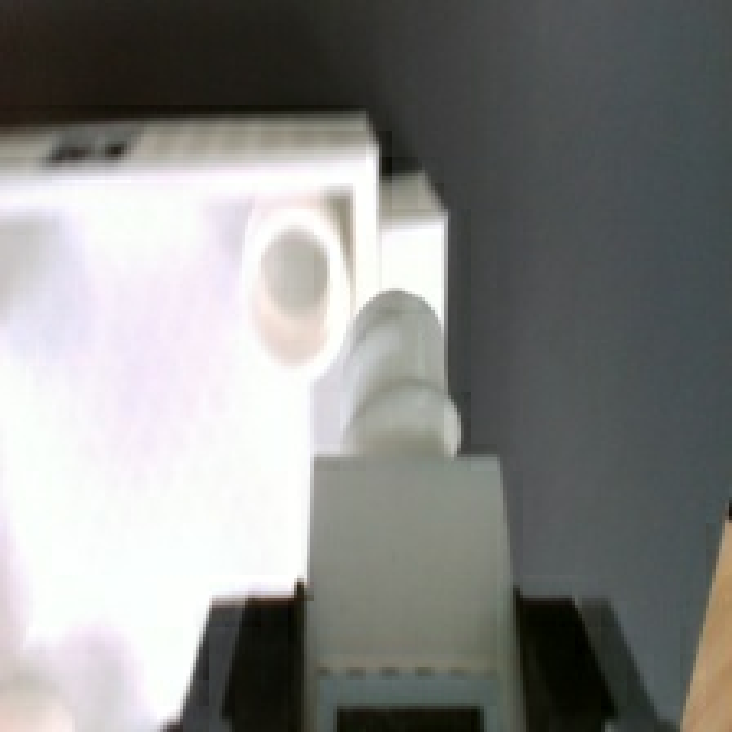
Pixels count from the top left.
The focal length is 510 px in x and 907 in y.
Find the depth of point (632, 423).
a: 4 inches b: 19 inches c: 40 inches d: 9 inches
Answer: d: 9 inches
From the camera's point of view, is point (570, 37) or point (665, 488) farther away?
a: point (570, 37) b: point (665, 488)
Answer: b: point (665, 488)
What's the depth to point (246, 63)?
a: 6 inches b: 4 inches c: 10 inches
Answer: a: 6 inches
